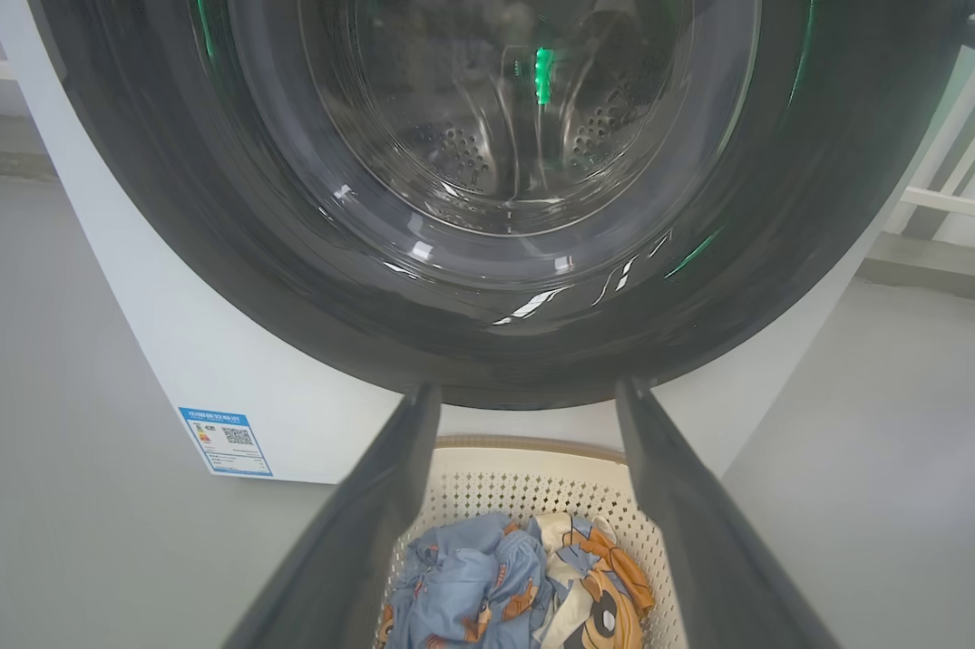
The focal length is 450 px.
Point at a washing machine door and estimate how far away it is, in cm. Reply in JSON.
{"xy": [188, 206], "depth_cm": 27.9}
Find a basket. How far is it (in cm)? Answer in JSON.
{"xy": [521, 476], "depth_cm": 47.6}
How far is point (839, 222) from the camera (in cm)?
26.7
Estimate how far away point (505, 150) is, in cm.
33.3
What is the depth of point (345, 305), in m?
0.329
